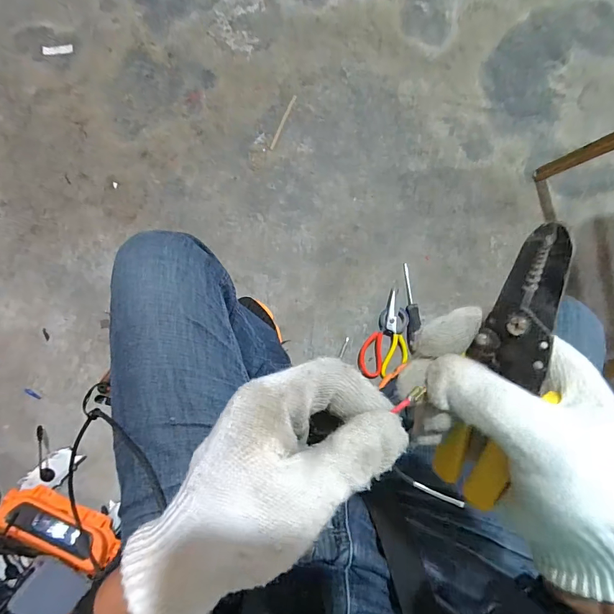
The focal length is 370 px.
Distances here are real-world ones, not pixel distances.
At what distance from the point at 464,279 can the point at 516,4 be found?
690 millimetres

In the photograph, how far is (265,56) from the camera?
90.1 centimetres

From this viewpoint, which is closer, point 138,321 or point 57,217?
point 138,321

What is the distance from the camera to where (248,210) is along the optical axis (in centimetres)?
86.7

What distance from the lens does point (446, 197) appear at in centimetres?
86.8

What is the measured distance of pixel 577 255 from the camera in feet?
2.854

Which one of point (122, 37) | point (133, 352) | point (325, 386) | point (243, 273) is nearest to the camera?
point (325, 386)

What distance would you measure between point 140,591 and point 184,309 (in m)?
0.249

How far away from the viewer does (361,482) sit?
175 mm

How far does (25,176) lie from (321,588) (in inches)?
41.97

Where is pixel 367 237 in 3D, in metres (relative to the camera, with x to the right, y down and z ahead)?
(0.138, -0.159, 0.850)

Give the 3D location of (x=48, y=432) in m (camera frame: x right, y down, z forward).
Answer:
(-0.544, 0.263, 0.786)

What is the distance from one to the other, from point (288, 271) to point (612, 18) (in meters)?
0.982

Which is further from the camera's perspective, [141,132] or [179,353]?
[141,132]

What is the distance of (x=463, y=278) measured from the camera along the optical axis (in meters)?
0.854

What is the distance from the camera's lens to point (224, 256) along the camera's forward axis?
84.7cm

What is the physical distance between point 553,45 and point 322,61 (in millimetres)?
550

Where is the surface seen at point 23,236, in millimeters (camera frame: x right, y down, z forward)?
(-659, -164, 870)

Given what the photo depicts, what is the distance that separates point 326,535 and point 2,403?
0.852m

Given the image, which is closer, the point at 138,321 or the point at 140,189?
the point at 138,321

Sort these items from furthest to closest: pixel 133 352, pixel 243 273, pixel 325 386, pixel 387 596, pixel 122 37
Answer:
pixel 122 37
pixel 243 273
pixel 133 352
pixel 387 596
pixel 325 386

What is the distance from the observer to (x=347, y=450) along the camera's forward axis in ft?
0.572

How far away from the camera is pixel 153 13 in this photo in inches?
36.66
